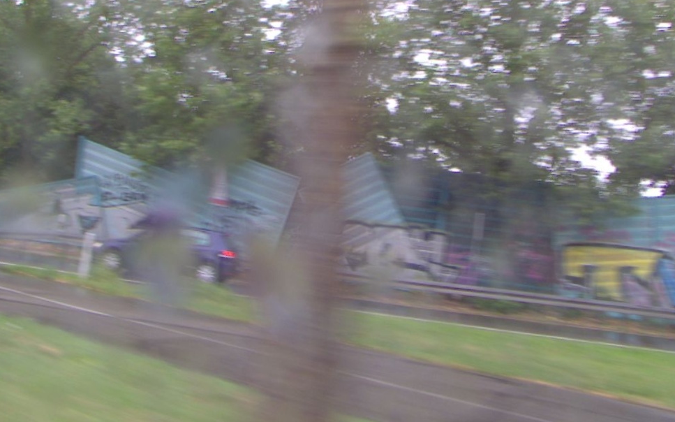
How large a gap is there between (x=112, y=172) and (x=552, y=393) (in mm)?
18898

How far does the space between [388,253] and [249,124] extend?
7067 millimetres

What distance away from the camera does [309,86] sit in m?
3.77

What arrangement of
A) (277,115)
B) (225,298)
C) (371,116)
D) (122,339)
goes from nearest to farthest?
(122,339) → (225,298) → (277,115) → (371,116)

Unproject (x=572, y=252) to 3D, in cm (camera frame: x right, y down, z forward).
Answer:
(762, 132, 2238)

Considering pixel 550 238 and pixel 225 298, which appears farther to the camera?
pixel 550 238

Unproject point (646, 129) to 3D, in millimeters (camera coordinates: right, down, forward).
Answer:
(10191, -2576, 22933)

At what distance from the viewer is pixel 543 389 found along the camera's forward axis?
8.49 meters

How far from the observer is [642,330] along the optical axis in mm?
21108

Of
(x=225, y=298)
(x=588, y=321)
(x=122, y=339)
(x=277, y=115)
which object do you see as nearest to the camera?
(x=122, y=339)

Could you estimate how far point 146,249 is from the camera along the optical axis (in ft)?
60.1

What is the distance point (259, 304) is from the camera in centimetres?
1371

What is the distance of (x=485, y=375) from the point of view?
29.3 feet

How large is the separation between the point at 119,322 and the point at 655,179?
2082 cm

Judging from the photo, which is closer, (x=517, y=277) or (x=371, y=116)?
(x=517, y=277)

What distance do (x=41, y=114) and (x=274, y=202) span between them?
1107 cm

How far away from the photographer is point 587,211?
66.9 ft

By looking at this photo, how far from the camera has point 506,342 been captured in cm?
1296

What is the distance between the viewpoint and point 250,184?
76.0ft

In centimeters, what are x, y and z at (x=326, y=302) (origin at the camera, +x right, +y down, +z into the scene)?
(-6, 48, 371)

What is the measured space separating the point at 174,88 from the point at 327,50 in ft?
61.4

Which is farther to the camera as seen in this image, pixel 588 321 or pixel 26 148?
pixel 26 148

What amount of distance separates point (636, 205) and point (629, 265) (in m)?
1.86
